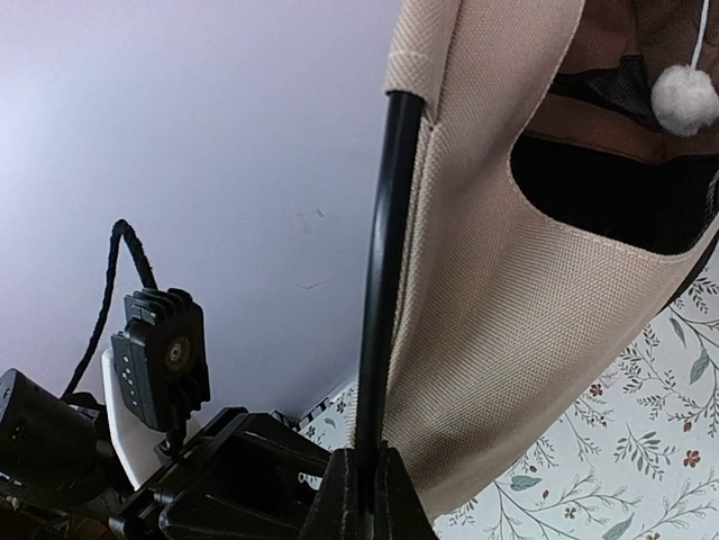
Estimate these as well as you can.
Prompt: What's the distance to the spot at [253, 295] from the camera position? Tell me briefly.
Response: The spot at [253, 295] sits 54.3 centimeters from the camera.

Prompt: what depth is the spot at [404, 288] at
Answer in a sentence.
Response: In this image, the depth of the spot at [404, 288] is roughly 7.8 centimeters.

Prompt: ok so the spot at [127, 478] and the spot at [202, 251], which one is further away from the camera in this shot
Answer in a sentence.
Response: Measured from the camera, the farther of the spot at [127, 478] and the spot at [202, 251] is the spot at [202, 251].

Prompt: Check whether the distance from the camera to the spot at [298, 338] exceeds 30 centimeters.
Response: Yes

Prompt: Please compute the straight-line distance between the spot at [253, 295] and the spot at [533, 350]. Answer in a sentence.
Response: The straight-line distance between the spot at [253, 295] and the spot at [533, 350] is 50.1 centimeters.

